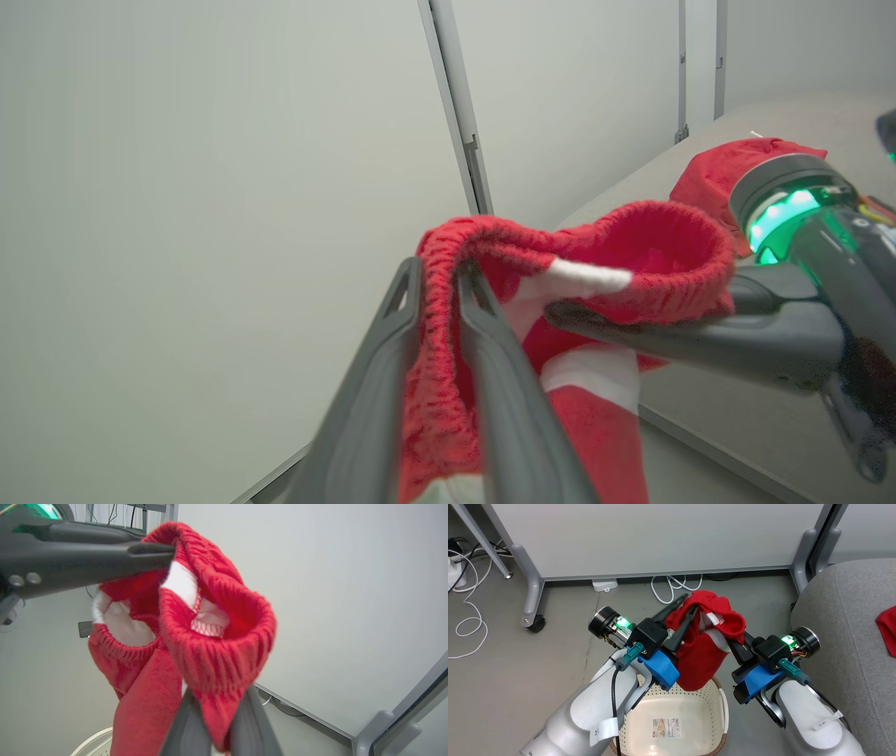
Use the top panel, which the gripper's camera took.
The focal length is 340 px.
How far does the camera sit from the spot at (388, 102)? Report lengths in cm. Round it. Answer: 63
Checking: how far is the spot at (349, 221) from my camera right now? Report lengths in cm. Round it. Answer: 63
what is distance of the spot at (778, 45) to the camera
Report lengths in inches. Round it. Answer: 41
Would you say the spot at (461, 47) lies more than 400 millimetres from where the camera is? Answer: yes
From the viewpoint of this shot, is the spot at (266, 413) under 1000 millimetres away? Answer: yes
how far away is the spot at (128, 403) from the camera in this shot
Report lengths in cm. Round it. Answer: 48
